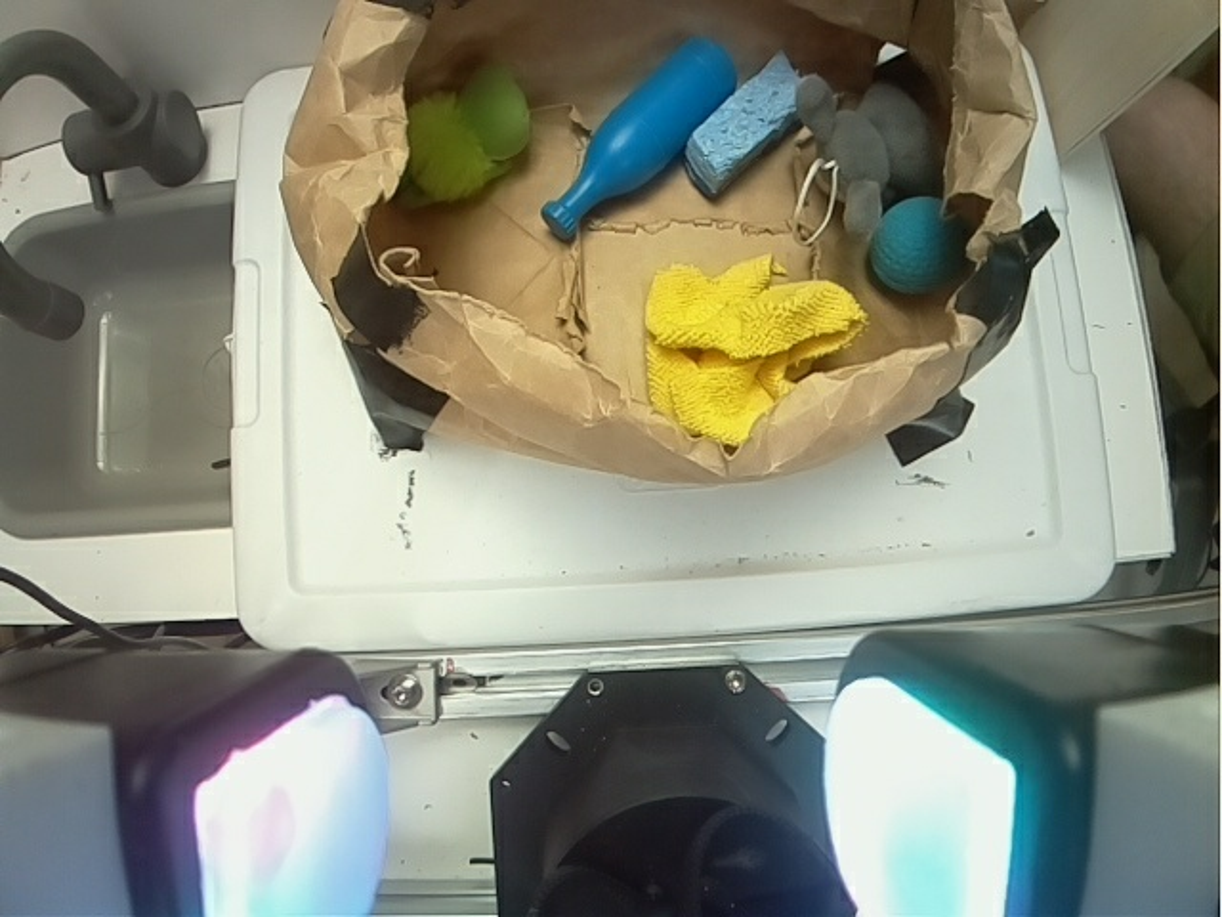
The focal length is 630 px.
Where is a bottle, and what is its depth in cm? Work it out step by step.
Pixel: (642, 134)
Edges: (551, 228), (727, 52)
Size in the image = √((727 − 551)² + (228 − 52)²) = 249 px
Physical size ≈ 11.3 cm
Depth = focal length × physical size / size in the image = 630 × 11.3 / 249 = 28.6 cm
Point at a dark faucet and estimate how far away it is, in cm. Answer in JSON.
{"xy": [128, 128], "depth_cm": 28.1}
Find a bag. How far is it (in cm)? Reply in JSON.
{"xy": [493, 333], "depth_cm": 16.5}
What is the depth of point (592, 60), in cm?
29.5
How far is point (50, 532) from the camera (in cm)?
30.8
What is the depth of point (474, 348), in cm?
16.8
